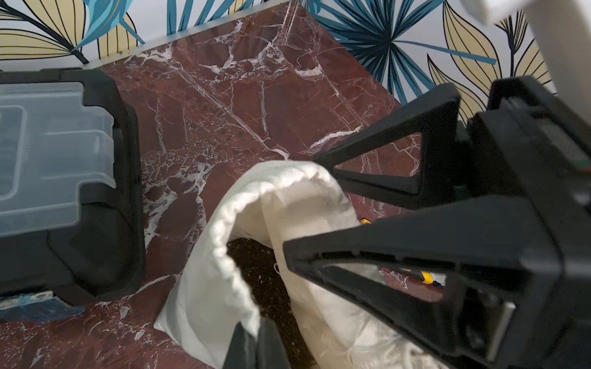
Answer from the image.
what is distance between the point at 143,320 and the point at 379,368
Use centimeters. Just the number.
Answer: 30.3
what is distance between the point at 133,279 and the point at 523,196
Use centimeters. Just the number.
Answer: 27.6
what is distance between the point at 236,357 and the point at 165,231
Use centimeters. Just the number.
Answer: 34.6
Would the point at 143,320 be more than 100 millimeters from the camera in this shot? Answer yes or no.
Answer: Yes
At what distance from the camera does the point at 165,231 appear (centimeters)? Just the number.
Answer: 37.7
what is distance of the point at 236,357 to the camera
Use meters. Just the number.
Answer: 0.075
